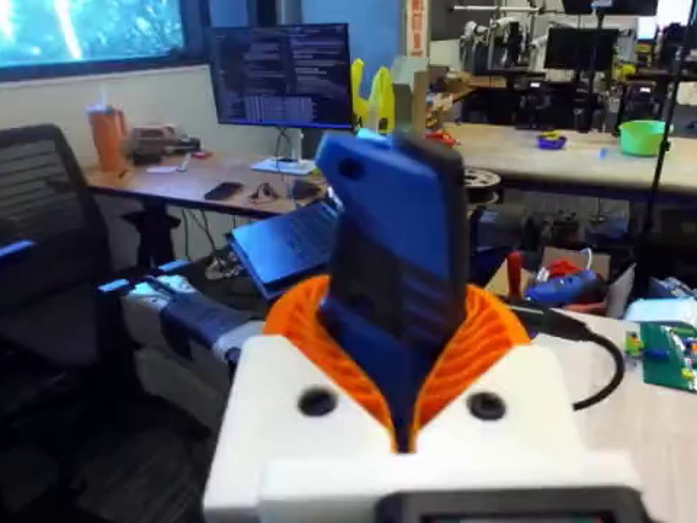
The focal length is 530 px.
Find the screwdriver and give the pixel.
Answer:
(394, 249)

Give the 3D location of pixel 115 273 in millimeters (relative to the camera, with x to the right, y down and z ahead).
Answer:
(-885, 46, 2095)

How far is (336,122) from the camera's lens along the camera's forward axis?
1.924 m

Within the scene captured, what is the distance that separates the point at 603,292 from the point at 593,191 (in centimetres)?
107.3

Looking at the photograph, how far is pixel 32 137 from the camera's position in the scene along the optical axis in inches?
75.04

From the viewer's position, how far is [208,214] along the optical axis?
3175mm

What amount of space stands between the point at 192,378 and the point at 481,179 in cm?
135.4

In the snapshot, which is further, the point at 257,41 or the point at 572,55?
the point at 572,55

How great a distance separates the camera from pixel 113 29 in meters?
2.479

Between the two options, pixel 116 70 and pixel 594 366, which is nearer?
pixel 594 366

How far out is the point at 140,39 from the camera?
2614mm

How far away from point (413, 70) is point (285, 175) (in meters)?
0.784

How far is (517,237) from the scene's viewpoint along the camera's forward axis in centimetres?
269.0

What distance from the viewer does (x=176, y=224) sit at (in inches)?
80.71

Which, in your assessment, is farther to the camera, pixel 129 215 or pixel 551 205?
pixel 551 205

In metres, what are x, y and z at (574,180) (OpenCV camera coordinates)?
(0.866, -0.310, 1.977)

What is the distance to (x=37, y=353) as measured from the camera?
1.607 m

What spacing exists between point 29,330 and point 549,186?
1869mm
